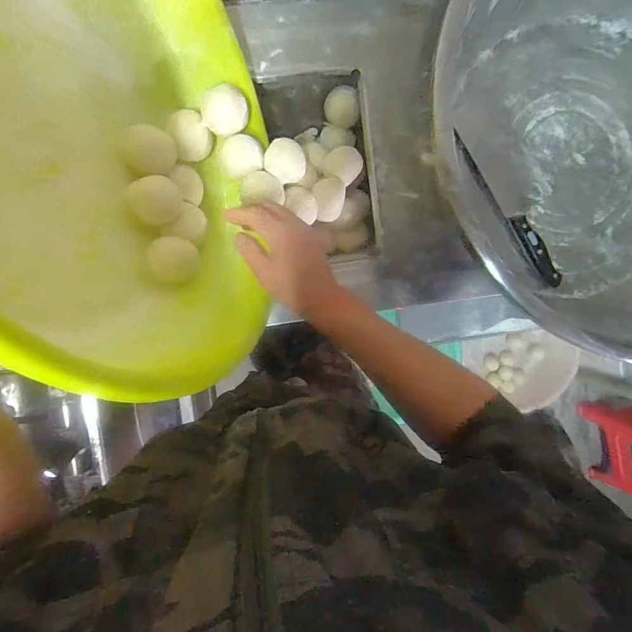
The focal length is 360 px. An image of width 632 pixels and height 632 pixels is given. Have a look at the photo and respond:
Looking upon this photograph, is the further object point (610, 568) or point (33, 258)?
point (33, 258)

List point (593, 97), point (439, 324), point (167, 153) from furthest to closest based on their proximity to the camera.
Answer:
point (439, 324) → point (593, 97) → point (167, 153)

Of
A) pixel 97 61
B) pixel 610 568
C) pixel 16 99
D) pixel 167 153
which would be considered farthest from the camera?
pixel 167 153

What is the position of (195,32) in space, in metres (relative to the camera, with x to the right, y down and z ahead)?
(-0.140, -0.330, 0.418)

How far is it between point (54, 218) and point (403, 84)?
19.06 inches

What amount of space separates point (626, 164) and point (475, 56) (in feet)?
0.94

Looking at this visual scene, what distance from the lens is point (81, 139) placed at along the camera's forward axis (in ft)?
1.27

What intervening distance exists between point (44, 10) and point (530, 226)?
0.63m

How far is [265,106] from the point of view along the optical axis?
0.62m

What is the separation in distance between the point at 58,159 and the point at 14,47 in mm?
94

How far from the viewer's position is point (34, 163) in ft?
1.13

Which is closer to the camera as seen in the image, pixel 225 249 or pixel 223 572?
pixel 223 572

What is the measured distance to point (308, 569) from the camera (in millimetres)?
180

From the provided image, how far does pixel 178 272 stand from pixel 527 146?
21.65 inches

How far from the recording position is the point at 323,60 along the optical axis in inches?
20.91

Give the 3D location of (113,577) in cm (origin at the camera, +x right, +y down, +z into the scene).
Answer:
(-12.5, 16.2, 22.2)

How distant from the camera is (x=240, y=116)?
0.45 m

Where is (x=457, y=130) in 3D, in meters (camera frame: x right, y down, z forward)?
(0.208, -0.274, 0.528)

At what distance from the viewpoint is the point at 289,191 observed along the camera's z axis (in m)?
0.50

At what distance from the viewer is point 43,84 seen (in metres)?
0.35

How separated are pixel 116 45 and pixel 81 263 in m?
0.24

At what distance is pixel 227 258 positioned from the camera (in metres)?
0.48

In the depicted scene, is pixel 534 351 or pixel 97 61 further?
pixel 534 351
